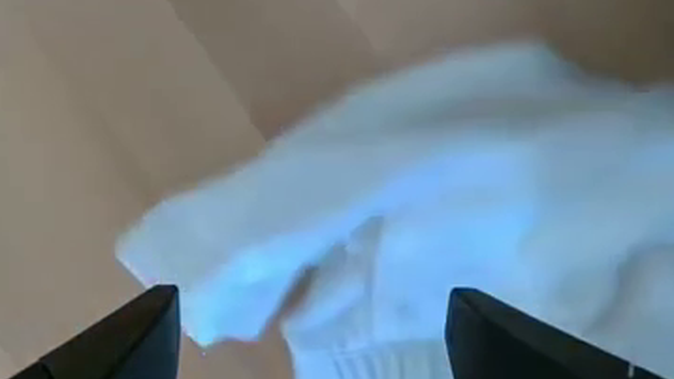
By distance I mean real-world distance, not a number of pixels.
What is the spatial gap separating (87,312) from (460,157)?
154 mm

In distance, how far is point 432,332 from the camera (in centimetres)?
22.1

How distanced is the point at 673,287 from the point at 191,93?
0.574ft

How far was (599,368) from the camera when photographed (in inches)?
2.96

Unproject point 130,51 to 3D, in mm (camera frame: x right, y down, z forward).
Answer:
(-76, -51, 218)

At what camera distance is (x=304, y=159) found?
216 mm

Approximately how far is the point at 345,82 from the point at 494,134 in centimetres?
5.2

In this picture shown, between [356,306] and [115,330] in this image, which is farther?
[356,306]

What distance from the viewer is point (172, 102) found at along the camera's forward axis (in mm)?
219

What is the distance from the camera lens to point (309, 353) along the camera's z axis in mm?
226

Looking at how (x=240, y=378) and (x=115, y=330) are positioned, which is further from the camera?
(x=240, y=378)

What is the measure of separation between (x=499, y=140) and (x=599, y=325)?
71 mm

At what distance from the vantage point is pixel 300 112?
0.215 meters

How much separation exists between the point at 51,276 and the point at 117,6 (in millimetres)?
108

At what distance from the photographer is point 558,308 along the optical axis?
21.6 cm

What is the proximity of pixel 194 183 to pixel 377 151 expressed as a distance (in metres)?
0.067

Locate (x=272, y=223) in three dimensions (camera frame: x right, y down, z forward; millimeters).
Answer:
(-24, 12, 216)

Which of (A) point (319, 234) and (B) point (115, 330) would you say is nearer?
(B) point (115, 330)

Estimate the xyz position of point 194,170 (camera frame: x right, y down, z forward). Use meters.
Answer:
(-0.053, -0.007, 0.221)

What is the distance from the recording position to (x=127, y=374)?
0.067 m

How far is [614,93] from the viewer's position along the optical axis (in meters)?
0.206
